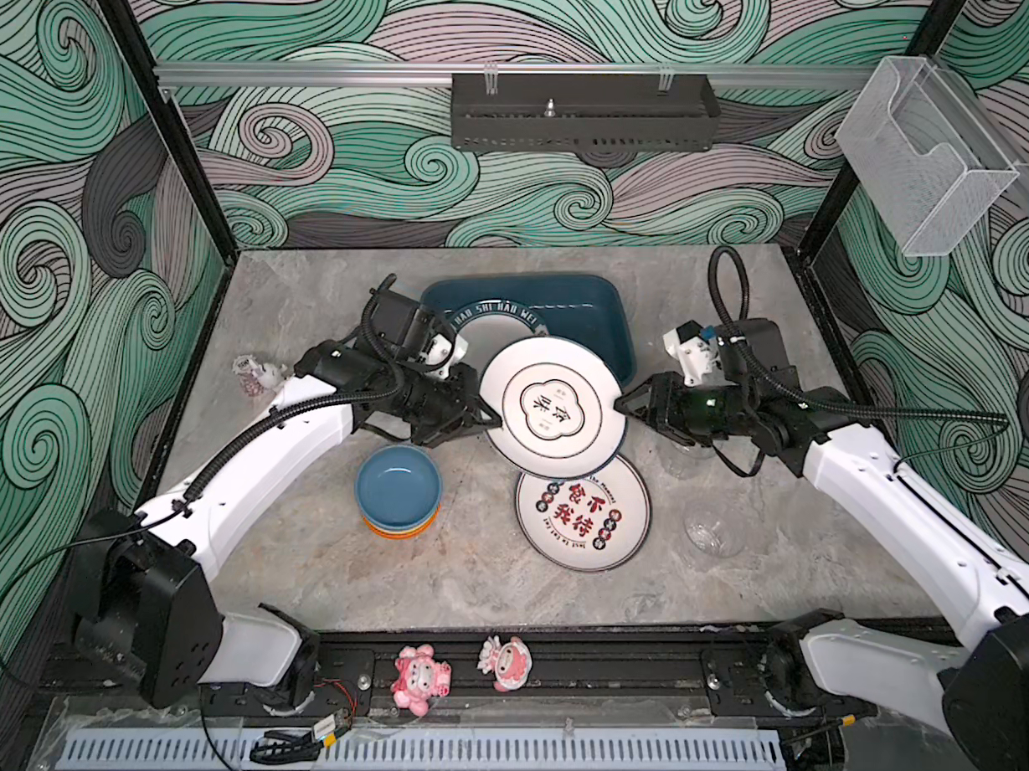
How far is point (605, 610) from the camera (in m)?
0.810
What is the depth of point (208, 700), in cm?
73.1
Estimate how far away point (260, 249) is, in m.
1.281
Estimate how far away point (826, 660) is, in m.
0.613
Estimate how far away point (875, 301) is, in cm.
108.8
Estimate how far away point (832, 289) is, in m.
1.223
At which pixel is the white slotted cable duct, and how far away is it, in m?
(537, 750), 0.707 m
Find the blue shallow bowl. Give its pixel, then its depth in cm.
(398, 489), 83.2 cm
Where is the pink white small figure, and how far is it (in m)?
(510, 663), 0.734 m
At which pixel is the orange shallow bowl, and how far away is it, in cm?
(396, 535), 81.5 cm
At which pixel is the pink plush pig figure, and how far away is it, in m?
(419, 679), 0.720 m
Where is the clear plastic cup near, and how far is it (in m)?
(710, 531), 0.873 m
